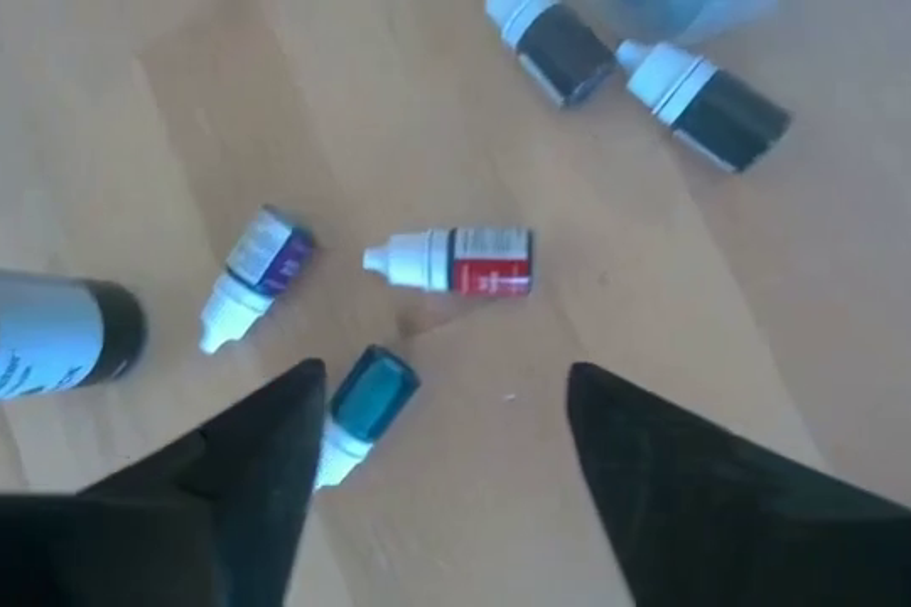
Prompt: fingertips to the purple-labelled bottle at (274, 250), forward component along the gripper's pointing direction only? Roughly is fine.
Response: 6 centimeters

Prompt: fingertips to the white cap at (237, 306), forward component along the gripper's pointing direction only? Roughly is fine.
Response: 6 centimeters

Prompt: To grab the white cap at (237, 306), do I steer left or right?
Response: Left

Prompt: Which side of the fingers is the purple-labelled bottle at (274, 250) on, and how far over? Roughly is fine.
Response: Left 5 centimeters

